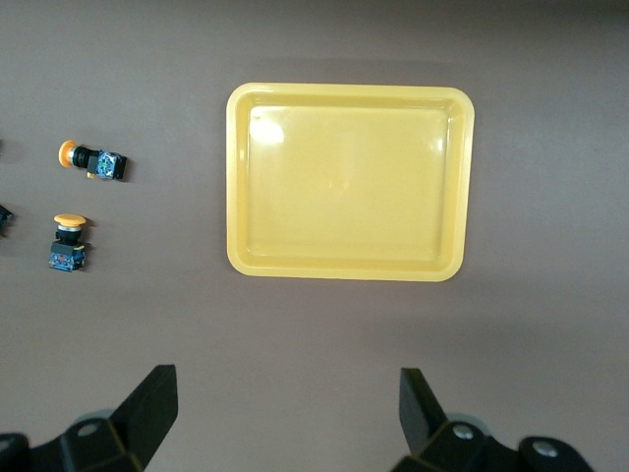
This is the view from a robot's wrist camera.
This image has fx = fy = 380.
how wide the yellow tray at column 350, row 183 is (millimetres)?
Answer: 336 millimetres
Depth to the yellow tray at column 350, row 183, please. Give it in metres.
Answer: 0.550 metres
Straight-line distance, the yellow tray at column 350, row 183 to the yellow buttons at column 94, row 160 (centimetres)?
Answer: 36.2 centimetres
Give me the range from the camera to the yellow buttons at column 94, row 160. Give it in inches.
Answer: 20.9 inches
